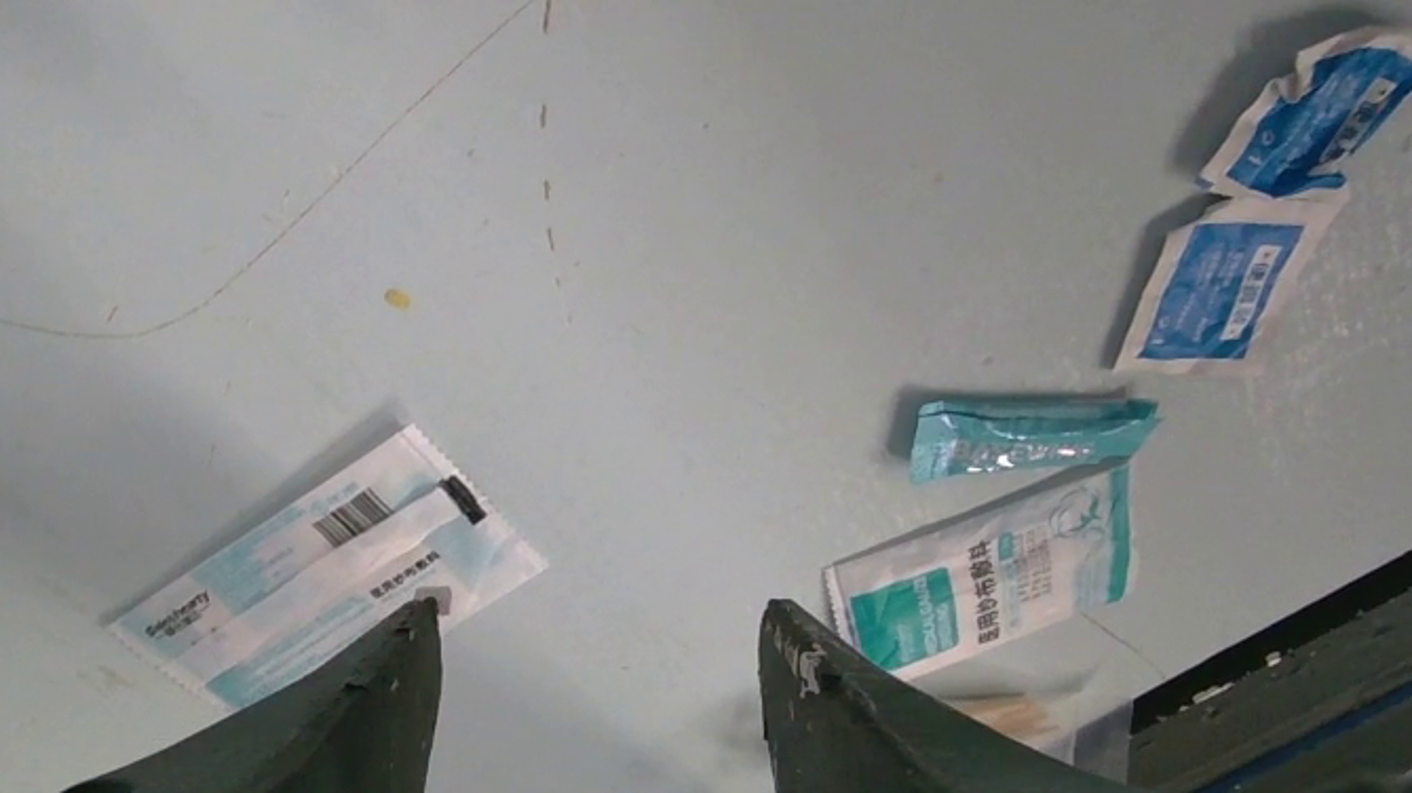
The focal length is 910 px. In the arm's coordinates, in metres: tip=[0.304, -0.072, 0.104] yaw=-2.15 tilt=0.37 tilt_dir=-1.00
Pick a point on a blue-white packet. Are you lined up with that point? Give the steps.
Blue-white packet: at (1318, 112)
Going straight down, the gripper lands at: (541, 392)
Gap right in the image: about 0.192 m
Gap up in the image: about 0.062 m
Image right, in the arm's axes = (cos(yaw), sin(yaw)) = (cos(-2.15), sin(-2.15)) = (-0.547, -0.837)
Image up, in the arm's axes = (-sin(yaw), cos(yaw)) = (0.837, -0.547)
Move = gap right * image right + gap up * image up = 0.192 * (-0.547, -0.837) + 0.062 * (0.837, -0.547) = (-0.053, -0.195) m
Target = tip + move = (0.304, -0.072) + (-0.053, -0.195) = (0.251, -0.267) m
Distance to move = sqrt((-0.053)^2 + (-0.195)^2) = 0.202 m
Lined up (within 0.02 m)? 0.202 >= 0.02, so no
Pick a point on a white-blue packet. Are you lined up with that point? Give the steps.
White-blue packet: at (1216, 292)
Going straight down, the gripper lands at: (541, 392)
Gap right in the image: about 0.186 m
Gap up in the image: about 0.017 m
Image right, in the arm's axes = (cos(yaw), sin(yaw)) = (cos(-2.15), sin(-2.15)) = (-0.547, -0.837)
Image up, in the arm's axes = (-sin(yaw), cos(yaw)) = (0.837, -0.547)
Move = gap right * image right + gap up * image up = 0.186 * (-0.547, -0.837) + 0.017 * (0.837, -0.547) = (-0.088, -0.165) m
Target = tip + move = (0.304, -0.072) + (-0.088, -0.165) = (0.216, -0.237) m
Distance to move = sqrt((-0.088)^2 + (-0.165)^2) = 0.187 m
Lined up (within 0.02 m)? 0.187 >= 0.02, so no
